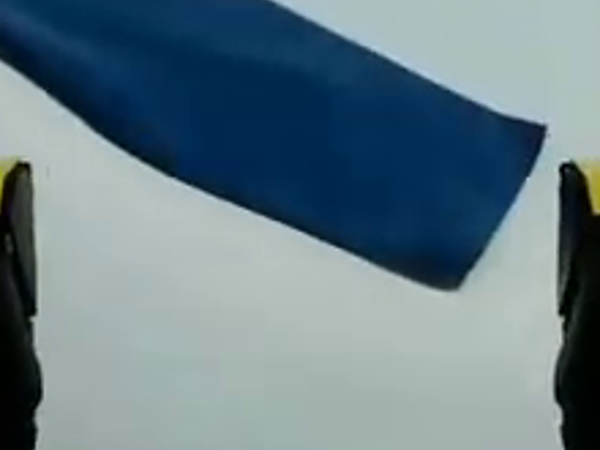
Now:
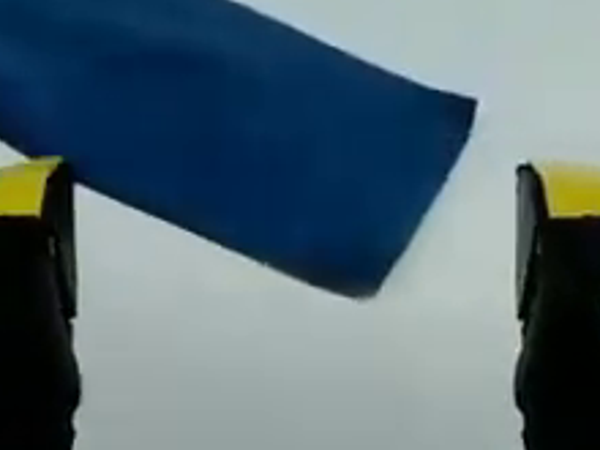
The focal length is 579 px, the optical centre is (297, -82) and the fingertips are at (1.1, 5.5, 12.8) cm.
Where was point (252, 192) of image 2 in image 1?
[350, 197]
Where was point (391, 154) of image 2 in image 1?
[469, 170]
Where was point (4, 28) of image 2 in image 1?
[113, 43]
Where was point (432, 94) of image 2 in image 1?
[506, 119]
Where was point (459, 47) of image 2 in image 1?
[519, 74]
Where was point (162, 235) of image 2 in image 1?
[268, 233]
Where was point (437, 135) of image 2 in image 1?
[510, 156]
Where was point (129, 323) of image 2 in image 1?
[213, 313]
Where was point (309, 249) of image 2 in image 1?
[401, 249]
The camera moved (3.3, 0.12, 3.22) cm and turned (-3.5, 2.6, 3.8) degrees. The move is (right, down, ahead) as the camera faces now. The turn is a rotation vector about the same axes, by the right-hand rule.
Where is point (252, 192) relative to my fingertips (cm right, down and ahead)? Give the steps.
Match in image 1: (350, 197)
Lens distortion: too large to triangulate
Depth by eye: about 18.1 cm
Right of the camera: about -1.5 cm
Down from the camera: about 9.4 cm
From the fingertips = (right, down, depth) - fingertips = (-1.5, 9.4, 18.1) - (1.1, 5.5, 12.8) = (-2.6, 3.9, 5.3) cm
Between the fingers? no
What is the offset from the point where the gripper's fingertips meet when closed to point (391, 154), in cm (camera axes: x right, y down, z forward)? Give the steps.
Match in image 1: (469, 170)
Lens distortion: too large to triangulate
Depth by eye: about 19.1 cm
Right of the camera: about 3.3 cm
Down from the camera: about 8.4 cm
From the fingertips = (right, down, depth) - fingertips = (3.3, 8.4, 19.1) - (1.1, 5.5, 12.8) = (2.2, 2.9, 6.3) cm
Between the fingers? no
